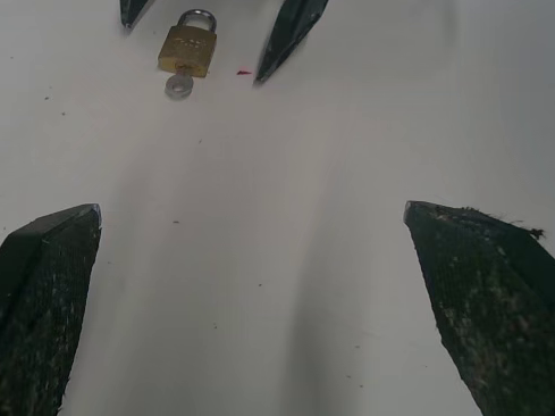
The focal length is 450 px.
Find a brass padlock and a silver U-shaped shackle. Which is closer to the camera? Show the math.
Brass padlock: at (187, 50), depth ≈ 20.4 cm
Silver U-shaped shackle: at (195, 13), depth ≈ 22.5 cm
Compare the depths: 20.4 < 22.5
Closer: brass padlock
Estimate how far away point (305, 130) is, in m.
0.193
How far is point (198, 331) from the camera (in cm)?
14.9
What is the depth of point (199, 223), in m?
0.169
